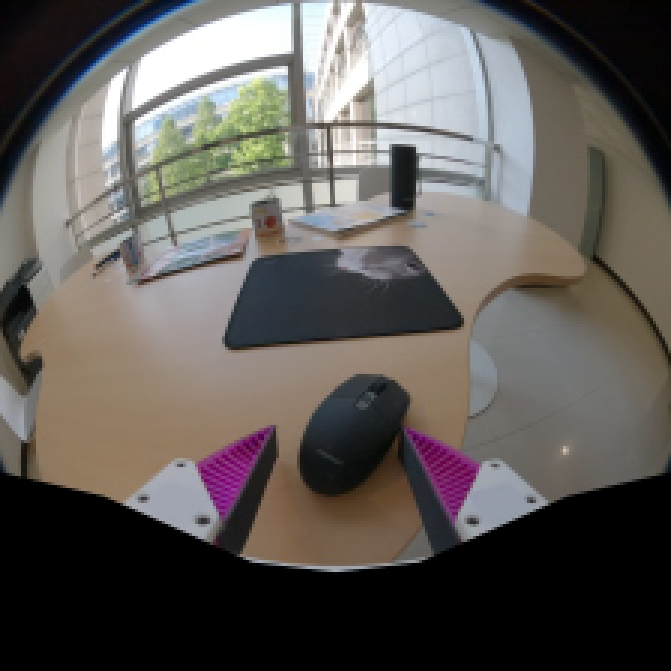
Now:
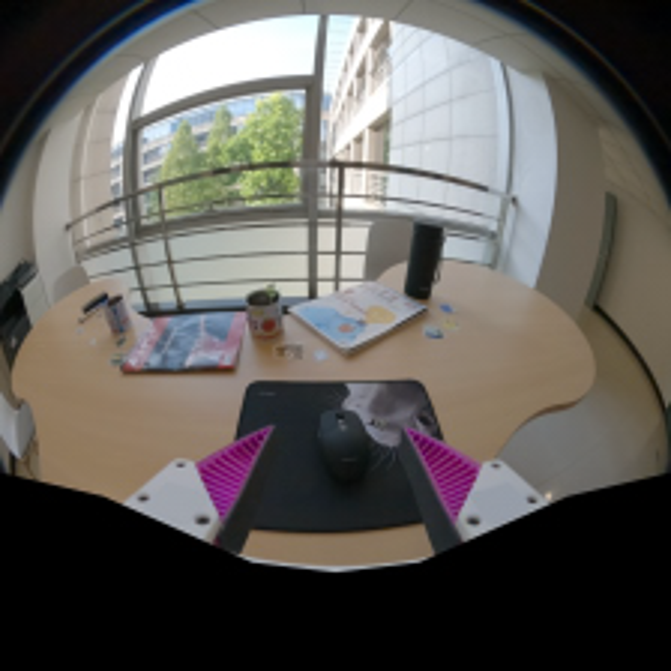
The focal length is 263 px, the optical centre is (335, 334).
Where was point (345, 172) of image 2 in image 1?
[333, 131]
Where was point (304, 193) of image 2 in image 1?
[295, 153]
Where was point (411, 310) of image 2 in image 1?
[397, 211]
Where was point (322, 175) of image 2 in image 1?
[310, 136]
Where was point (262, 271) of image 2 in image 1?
hidden
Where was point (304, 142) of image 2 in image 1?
[290, 110]
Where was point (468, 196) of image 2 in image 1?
[454, 146]
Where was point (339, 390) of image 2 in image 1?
[334, 253]
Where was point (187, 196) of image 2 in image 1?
[183, 172]
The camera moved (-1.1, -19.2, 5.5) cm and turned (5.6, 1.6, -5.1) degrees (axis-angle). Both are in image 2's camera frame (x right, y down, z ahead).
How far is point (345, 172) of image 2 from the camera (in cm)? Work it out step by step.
In image 1: (333, 131)
Lens distortion: too large to triangulate
Estimated depth ≈ 146.0 cm
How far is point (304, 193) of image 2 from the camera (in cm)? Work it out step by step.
In image 1: (295, 153)
Lens distortion: too large to triangulate
Estimated depth ≈ 158.1 cm
